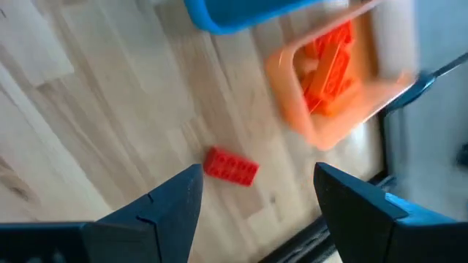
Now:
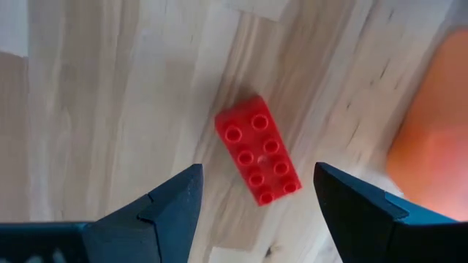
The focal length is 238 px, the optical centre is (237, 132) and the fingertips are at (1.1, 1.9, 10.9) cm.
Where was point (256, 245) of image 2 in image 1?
[263, 201]
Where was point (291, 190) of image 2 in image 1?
[255, 170]
